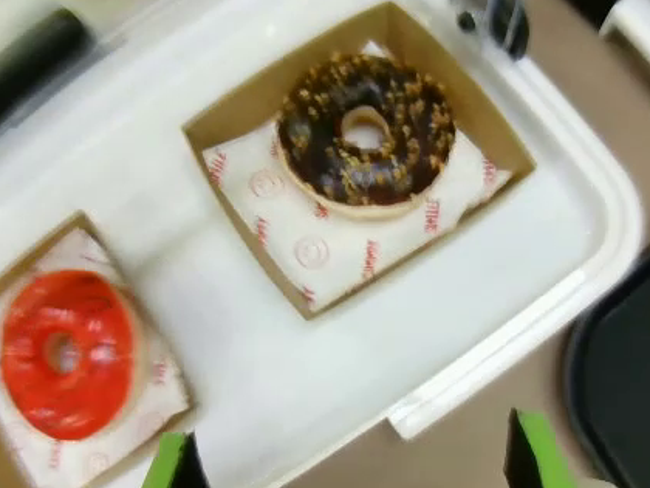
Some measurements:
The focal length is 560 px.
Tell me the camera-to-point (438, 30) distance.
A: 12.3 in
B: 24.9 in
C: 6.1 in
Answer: A
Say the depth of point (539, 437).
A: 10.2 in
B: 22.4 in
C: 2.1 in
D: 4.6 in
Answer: D
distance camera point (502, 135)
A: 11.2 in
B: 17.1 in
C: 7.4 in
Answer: A
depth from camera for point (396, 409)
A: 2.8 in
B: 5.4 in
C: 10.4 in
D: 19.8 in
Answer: C
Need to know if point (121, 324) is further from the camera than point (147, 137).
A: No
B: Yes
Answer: A
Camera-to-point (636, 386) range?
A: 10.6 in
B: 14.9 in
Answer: A
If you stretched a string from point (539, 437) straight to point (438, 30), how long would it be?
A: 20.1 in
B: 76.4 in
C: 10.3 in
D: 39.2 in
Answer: C
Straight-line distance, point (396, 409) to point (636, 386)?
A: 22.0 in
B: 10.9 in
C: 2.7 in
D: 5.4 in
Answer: D
